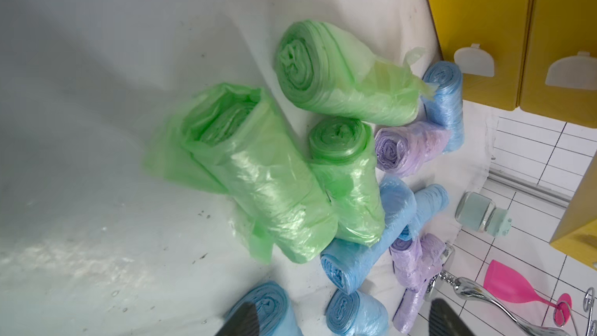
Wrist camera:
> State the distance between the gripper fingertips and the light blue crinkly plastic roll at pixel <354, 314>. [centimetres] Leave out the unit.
18.5
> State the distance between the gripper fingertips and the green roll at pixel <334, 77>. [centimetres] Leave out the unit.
8.8
